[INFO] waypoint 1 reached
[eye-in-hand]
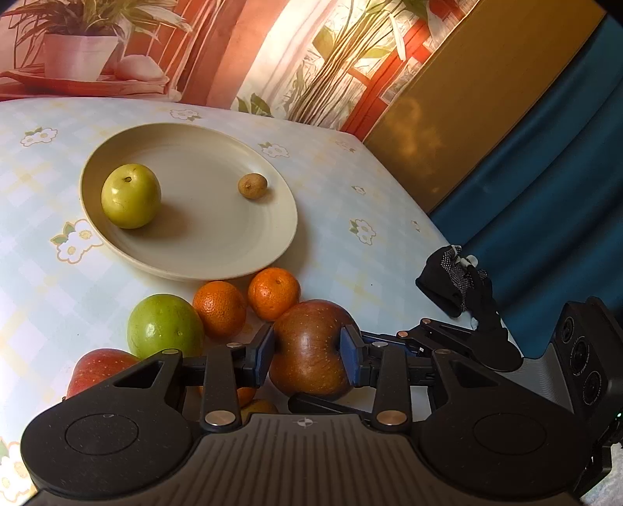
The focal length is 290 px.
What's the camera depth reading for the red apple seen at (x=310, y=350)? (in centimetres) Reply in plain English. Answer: 14.4cm from the camera.
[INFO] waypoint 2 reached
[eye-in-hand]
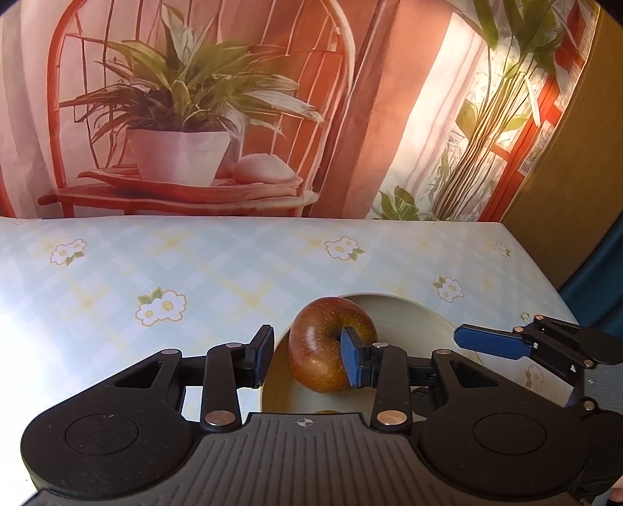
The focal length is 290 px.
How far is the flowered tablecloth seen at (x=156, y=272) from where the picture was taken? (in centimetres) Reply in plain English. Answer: Somewhere near 24.4cm.
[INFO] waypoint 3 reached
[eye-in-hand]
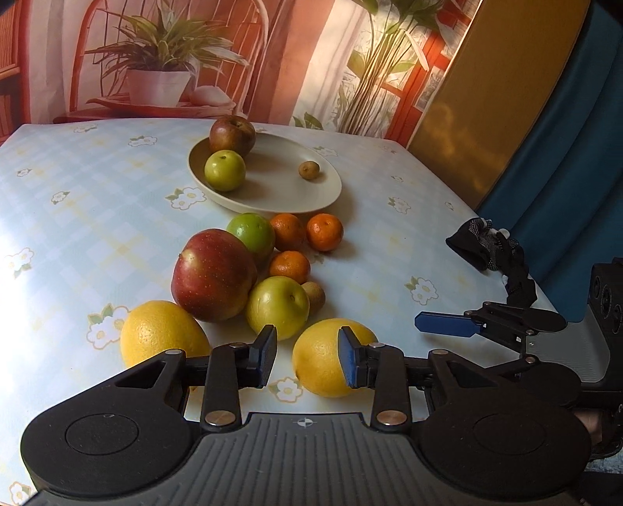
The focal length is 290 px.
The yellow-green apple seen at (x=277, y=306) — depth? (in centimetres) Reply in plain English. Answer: It's 19.2cm away.
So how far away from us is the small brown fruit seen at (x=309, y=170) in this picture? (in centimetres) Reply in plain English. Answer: About 37.5cm from the camera.
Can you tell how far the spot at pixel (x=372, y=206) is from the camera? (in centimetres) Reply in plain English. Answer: It's roughly 40.3cm from the lens.
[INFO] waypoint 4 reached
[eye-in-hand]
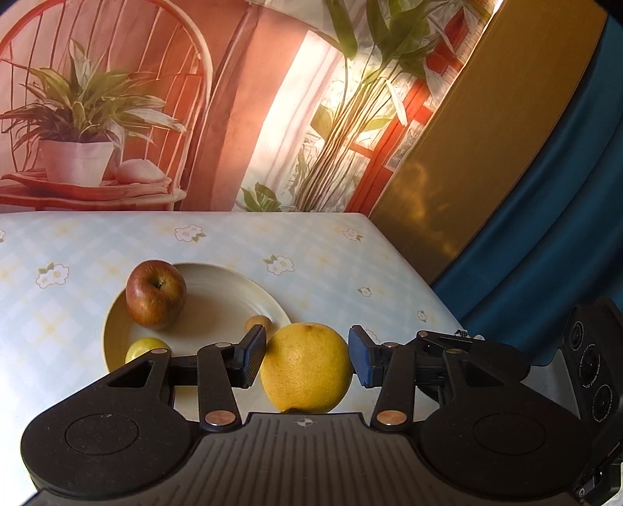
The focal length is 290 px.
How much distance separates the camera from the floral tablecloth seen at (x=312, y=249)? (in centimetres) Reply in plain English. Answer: 46.7cm from the camera.
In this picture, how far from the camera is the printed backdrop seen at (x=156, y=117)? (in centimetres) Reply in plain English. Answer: 36.5cm or so.
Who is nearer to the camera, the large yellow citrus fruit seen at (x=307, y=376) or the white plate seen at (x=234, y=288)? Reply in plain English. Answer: The closer one is the large yellow citrus fruit.
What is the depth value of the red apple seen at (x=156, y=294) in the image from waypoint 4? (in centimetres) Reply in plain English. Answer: It's roughly 23.1cm from the lens.
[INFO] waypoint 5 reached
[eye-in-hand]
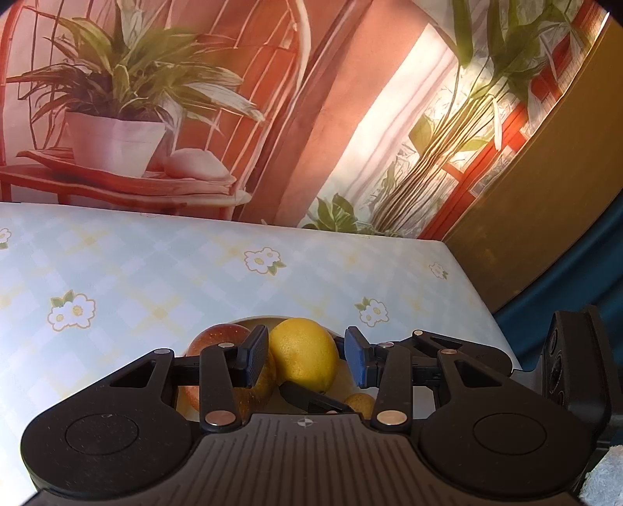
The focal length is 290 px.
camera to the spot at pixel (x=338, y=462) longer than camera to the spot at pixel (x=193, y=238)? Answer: Nope
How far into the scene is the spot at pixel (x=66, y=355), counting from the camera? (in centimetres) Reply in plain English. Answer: The depth is 15.5cm.
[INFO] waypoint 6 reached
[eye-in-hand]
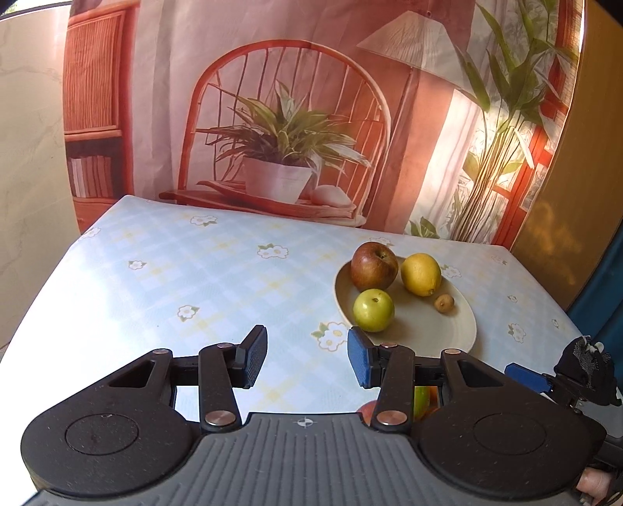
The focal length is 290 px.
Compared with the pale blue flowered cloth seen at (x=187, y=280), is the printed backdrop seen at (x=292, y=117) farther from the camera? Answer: Yep
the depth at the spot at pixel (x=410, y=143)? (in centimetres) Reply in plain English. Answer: About 54.7cm.
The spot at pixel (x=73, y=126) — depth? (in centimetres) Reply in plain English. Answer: 43.3cm.
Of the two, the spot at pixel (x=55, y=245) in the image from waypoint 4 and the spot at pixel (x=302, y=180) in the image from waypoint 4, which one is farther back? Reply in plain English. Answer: The farther one is the spot at pixel (x=302, y=180) in the image from waypoint 4.
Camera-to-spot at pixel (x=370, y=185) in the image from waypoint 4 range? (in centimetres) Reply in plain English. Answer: Approximately 70.6cm.
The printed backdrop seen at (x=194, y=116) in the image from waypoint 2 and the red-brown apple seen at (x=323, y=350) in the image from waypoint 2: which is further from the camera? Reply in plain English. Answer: The printed backdrop sits farther back.
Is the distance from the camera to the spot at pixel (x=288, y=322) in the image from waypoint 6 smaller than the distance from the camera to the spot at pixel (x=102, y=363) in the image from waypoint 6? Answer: Nope
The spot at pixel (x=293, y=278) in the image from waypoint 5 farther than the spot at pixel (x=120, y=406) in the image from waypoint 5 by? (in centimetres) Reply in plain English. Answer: It's 25.3cm farther away.
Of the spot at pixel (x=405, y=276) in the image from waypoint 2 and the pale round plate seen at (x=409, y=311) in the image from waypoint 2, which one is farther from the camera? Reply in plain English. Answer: My answer is the spot at pixel (x=405, y=276) in the image from waypoint 2.
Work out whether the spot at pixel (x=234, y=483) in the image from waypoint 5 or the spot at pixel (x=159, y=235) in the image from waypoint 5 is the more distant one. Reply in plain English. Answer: The spot at pixel (x=159, y=235) in the image from waypoint 5 is further away.
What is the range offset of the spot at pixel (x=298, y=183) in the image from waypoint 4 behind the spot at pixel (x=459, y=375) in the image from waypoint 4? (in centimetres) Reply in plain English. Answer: 54.3cm farther.
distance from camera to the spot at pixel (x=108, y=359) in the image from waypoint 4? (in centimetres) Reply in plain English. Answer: It's 19.6cm away.
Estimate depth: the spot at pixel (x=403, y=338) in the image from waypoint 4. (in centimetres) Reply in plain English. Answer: I'd say 40.1cm.
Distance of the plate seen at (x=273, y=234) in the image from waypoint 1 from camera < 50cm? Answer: Yep
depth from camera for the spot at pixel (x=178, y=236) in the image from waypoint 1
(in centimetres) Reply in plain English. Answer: 21.2cm or so.
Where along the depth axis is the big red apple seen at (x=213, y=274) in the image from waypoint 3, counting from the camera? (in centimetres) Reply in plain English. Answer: About 17.8cm.
